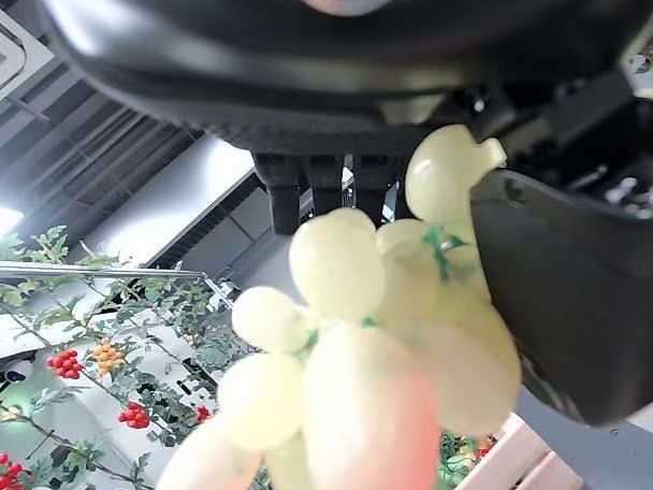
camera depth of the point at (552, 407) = 3.0 in
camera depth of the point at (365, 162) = 4.1 in
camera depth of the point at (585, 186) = 2.1 in
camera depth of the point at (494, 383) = 2.8 in
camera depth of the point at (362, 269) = 3.0 in
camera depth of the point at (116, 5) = 1.8 in
